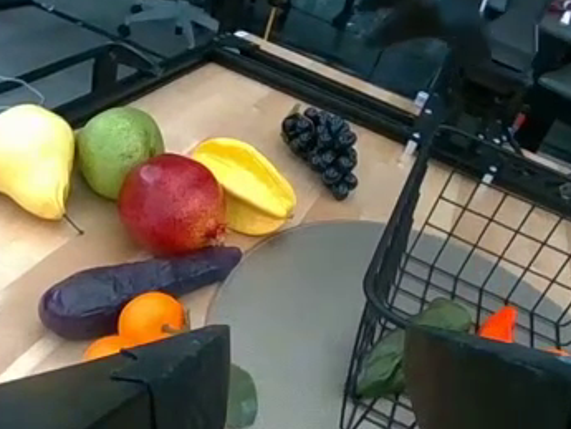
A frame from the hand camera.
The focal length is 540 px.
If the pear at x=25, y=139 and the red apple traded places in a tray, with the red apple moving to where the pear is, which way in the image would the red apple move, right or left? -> left
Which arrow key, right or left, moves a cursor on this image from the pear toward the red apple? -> right
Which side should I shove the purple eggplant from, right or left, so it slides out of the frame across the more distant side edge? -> left
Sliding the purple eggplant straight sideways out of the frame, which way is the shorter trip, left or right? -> left
